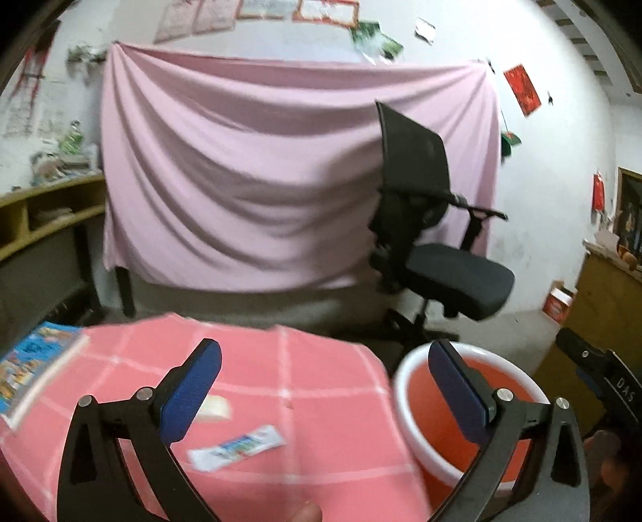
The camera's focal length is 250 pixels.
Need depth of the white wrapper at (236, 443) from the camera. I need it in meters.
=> The range from the camera to the white wrapper at (236, 443) is 0.162 m.
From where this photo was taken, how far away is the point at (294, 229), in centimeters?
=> From the viewpoint of this photo, the point at (294, 229) is 94.6 cm away.
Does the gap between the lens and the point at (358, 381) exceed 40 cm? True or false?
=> False
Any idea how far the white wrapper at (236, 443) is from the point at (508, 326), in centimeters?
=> The distance from the white wrapper at (236, 443) to the point at (508, 326) is 180.0 cm.
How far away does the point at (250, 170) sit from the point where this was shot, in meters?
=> The point at (250, 170) lies at roughly 0.811 m from the camera.
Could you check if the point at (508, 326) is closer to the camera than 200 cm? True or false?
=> True
